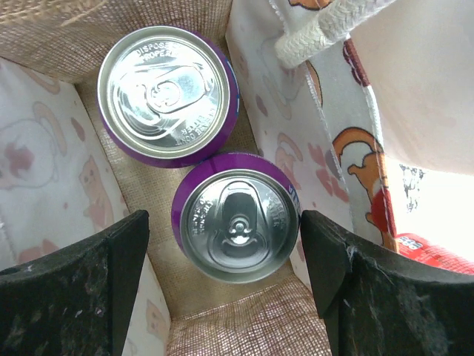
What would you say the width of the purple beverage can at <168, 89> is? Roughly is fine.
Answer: About 2 inches, judging by the image.
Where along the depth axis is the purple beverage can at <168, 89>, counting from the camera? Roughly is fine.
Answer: It's roughly 5 inches from the lens.
